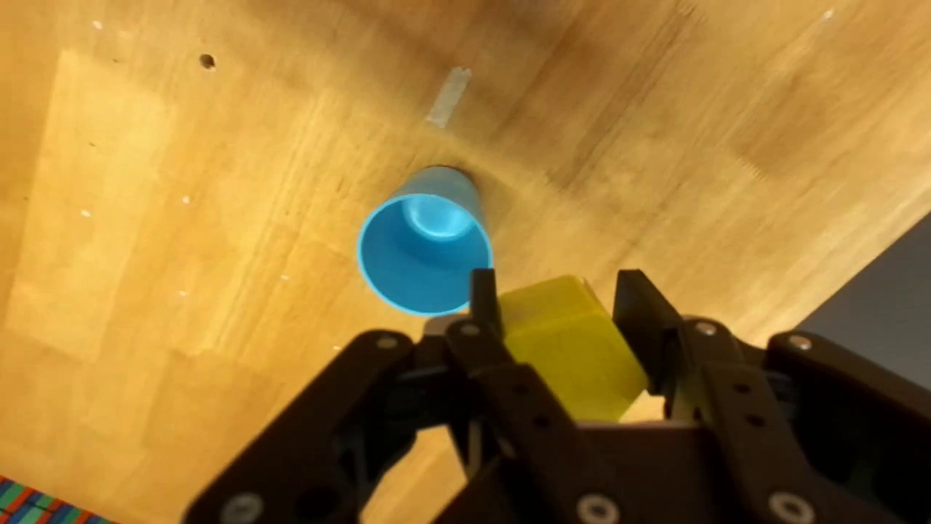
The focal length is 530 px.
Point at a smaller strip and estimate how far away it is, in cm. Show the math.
Location: (449, 96)
Edge pixels: (434, 125), (463, 68)
Span in the image = √((463 − 434)² + (125 − 68)²) = 64 px
True span ≈ 4.1 cm
Depth = focal length × true span ÷ span in the image = 530 × 4.1 ÷ 64 = 34.0 cm
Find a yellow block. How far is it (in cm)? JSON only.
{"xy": [571, 352], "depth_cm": 14.2}
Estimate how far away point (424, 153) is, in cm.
36.3
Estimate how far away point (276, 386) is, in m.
0.477
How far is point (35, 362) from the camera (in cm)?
48.5
